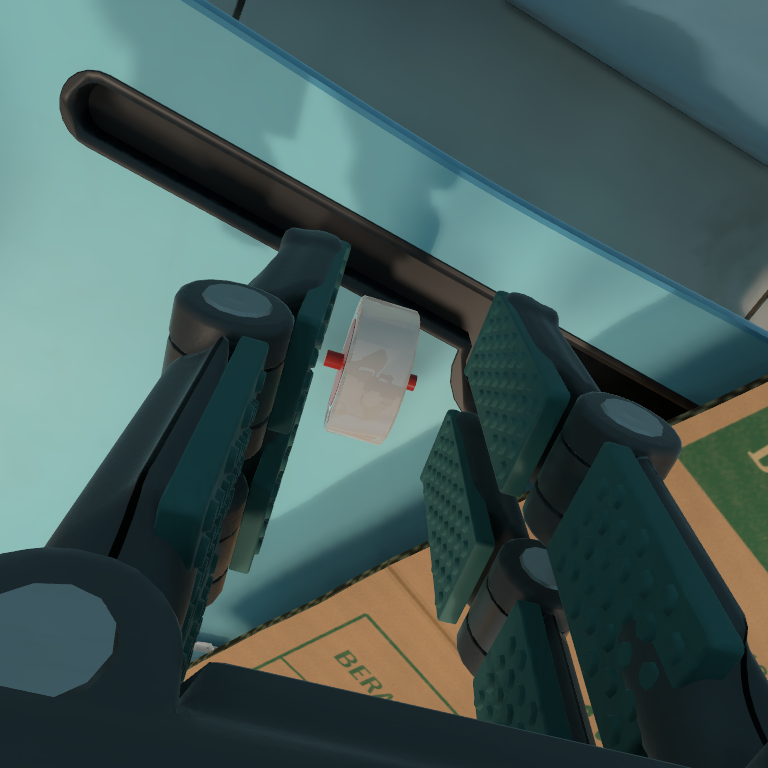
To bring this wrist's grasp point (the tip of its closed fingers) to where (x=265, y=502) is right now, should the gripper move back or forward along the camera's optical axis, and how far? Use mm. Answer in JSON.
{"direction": "back", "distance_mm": 23}

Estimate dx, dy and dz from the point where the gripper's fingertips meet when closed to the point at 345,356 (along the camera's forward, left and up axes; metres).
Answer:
(0.043, 0.011, 0.012)

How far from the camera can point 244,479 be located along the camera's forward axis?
0.336 feet

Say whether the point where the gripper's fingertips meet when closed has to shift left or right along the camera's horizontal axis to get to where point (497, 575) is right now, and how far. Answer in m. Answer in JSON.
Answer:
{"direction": "right", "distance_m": 0.018}

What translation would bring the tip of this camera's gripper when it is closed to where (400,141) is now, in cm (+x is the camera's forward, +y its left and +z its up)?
(4.2, -0.4, 6.9)

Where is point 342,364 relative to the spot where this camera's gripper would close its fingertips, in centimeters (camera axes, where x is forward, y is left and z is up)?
(4.6, 1.2, 1.0)

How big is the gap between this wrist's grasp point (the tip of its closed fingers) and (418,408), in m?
0.080

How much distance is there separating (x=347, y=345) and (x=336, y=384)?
0.037 ft

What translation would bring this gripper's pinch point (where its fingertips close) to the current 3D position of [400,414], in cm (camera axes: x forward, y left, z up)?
(8.0, -0.5, -0.5)

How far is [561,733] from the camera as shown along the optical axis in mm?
80

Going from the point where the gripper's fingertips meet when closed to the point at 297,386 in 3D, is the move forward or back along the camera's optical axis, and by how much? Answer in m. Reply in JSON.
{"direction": "back", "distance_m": 0.033}

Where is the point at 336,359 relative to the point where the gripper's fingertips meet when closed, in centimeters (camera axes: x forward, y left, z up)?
(4.8, 1.4, 1.2)

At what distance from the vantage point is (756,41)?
202mm

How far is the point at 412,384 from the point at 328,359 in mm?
24

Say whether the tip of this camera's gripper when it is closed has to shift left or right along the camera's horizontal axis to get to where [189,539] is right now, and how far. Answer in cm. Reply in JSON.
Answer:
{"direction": "left", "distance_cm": 1.6}

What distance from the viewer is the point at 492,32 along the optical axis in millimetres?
388

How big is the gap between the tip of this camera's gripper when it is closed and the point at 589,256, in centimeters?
9.0

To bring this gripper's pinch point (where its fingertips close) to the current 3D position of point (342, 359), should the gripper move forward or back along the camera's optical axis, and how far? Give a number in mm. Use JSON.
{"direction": "forward", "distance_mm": 48}

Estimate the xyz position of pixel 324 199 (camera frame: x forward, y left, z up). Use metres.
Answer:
(0.178, 0.016, 0.051)
